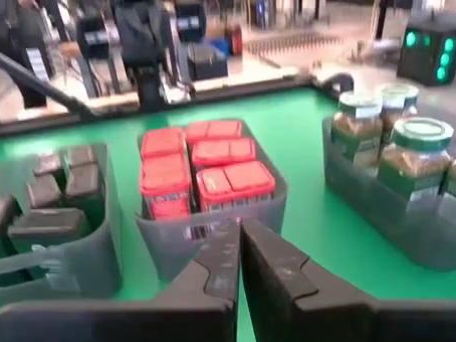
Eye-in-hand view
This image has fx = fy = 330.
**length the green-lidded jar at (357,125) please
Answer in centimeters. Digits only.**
8.6

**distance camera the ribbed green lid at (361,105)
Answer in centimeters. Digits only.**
37.2

